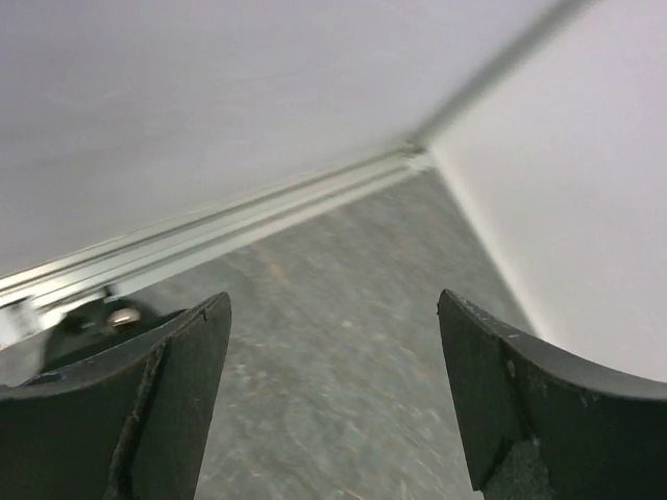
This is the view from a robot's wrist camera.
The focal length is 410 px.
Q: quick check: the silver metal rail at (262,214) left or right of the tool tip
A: Left.
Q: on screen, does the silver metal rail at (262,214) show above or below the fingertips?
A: Above.
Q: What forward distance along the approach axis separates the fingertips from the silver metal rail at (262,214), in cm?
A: Roughly 29.9 cm.
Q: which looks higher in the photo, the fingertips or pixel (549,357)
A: The fingertips.
